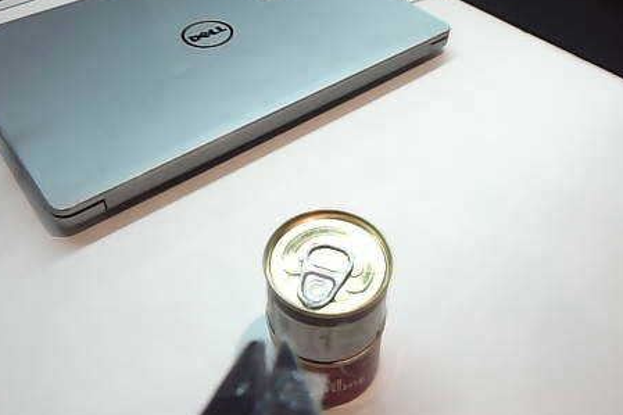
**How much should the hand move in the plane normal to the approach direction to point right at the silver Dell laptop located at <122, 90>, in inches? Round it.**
left by 5, then down by 4

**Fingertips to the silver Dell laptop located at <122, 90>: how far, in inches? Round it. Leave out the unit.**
14

